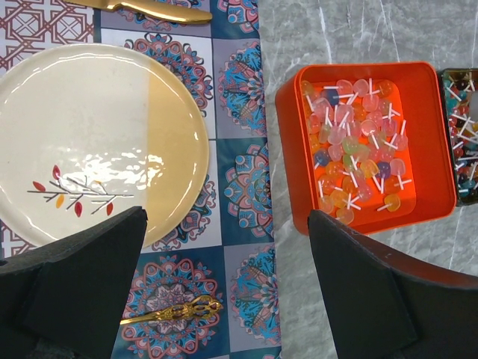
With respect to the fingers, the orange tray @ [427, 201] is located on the right.
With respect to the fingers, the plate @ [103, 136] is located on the left.
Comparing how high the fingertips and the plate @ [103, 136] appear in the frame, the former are lower.
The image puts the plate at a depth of 28.6 cm.
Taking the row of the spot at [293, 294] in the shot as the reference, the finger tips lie above it.
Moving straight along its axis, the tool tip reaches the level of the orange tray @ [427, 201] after 13.9 cm.
